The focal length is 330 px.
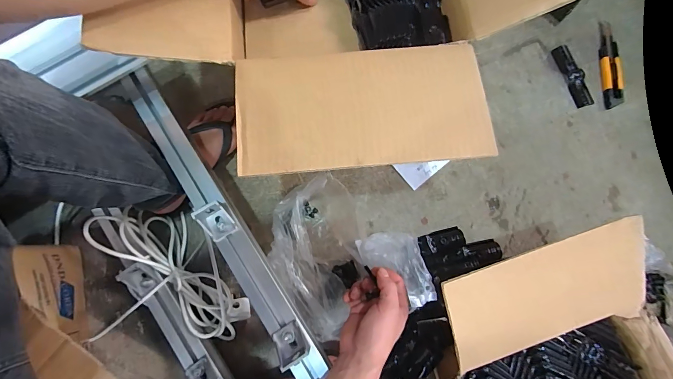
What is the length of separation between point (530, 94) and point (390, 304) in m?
0.524

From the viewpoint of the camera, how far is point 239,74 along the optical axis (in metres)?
0.347

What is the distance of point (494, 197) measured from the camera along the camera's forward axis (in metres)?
0.608

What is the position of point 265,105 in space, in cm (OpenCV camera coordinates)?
(-7.3, -8.8, 34.0)

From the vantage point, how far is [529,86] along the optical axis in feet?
2.146

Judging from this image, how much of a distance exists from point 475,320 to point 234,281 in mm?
391

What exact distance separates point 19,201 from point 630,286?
3.175 feet

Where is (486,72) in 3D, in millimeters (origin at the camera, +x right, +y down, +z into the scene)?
(312, -243, 680)

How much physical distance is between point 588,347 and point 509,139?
36.3 centimetres

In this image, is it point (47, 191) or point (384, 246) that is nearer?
point (47, 191)

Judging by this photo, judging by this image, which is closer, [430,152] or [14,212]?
[430,152]

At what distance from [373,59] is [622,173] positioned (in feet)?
1.863

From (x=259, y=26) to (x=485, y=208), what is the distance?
1.587 feet

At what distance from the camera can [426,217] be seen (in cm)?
60.2

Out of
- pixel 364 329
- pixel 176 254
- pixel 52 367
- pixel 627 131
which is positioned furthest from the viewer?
pixel 627 131

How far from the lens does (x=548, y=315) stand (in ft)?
1.384

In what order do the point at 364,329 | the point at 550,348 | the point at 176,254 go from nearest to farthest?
the point at 364,329, the point at 550,348, the point at 176,254

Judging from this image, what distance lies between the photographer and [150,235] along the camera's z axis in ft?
1.863

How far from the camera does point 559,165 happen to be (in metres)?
0.618

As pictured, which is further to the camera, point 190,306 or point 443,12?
point 190,306

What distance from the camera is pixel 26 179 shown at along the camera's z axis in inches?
10.27

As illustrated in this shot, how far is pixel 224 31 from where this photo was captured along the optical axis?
36.4cm

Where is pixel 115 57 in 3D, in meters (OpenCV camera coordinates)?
(-0.298, -0.177, 0.440)
